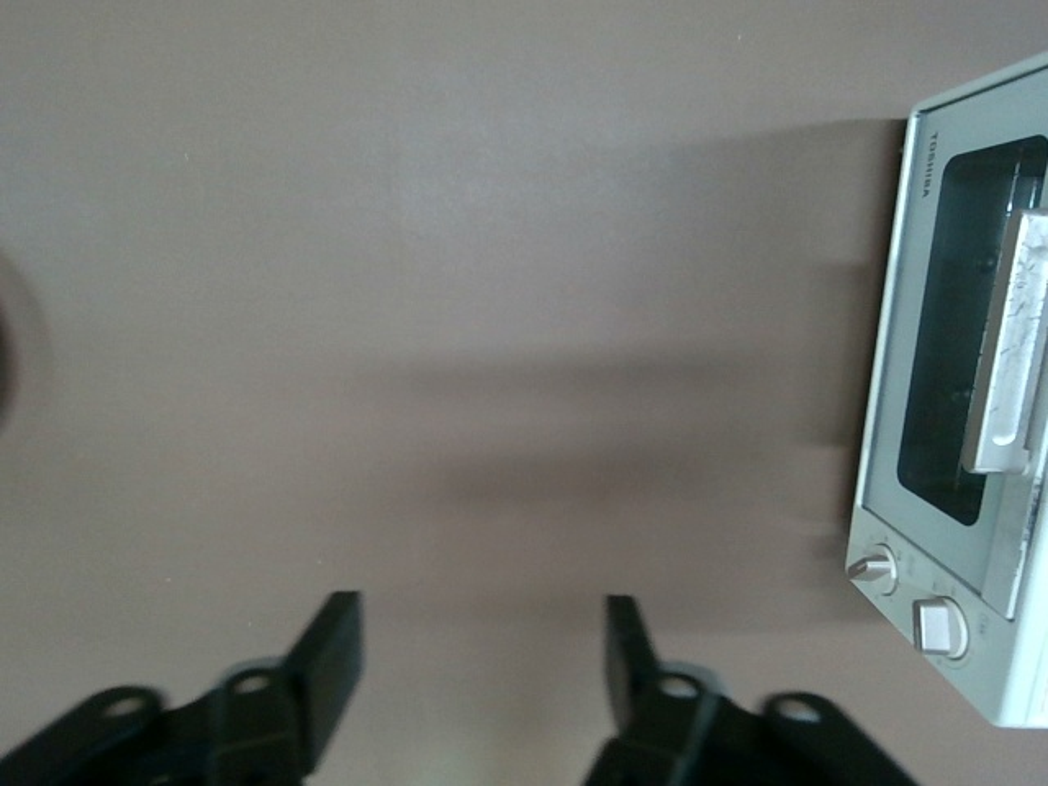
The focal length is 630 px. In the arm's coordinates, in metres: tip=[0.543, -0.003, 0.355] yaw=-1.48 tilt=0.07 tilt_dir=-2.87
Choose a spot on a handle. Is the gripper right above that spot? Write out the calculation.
Handle: at (1019, 334)
Where the gripper would land: (515, 371)
Offset right in the picture ~ 0.259 m
Offset up in the picture ~ 0.046 m
Picture right, in the arm's axes = (cos(yaw), sin(yaw)) = (cos(-1.48), sin(-1.48)) = (0.091, -0.996)
Picture up, in the arm's axes = (-sin(yaw), cos(yaw)) = (0.996, 0.091)
Move = offset right * picture right + offset up * picture up = 0.259 * (0.091, -0.996) + 0.046 * (0.996, 0.091) = (0.069, -0.254) m
New position = tip + move = (0.543, -0.003) + (0.069, -0.254) = (0.612, -0.257) m
Length of the move = sqrt(0.069**2 + (-0.254)**2) = 0.263 m
Lined up (within 0.02 m)? 0.263 >= 0.02, so no
